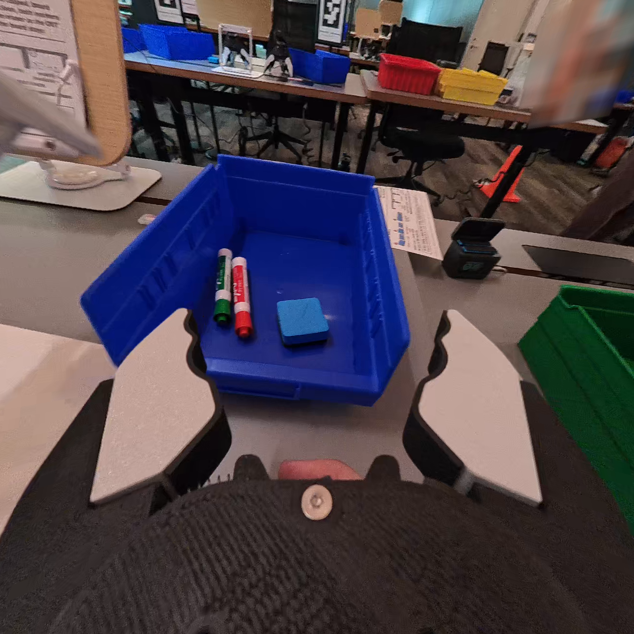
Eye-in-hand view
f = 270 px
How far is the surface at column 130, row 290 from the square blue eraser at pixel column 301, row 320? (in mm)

roughly 150mm

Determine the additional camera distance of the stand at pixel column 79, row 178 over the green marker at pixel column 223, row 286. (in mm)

roughly 146mm

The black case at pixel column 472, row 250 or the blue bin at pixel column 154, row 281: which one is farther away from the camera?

the black case

